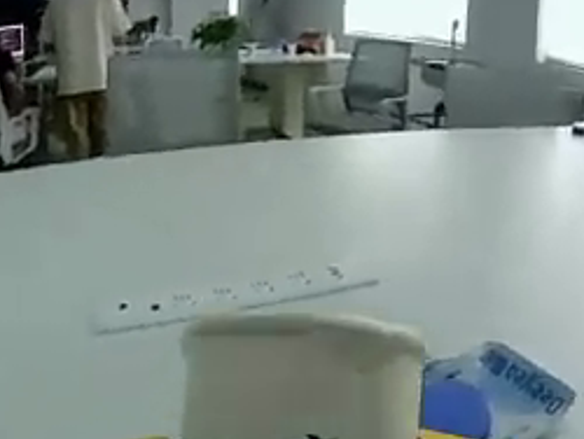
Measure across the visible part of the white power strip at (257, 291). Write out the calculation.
True size ≈ 28.6 cm
Opposite edges: (93, 319), (360, 275)
Apparent size = √((360 - 93)² + (319 - 275)²) = 271 px
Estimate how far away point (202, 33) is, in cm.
359.4
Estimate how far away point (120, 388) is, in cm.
36.2
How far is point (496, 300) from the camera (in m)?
0.49
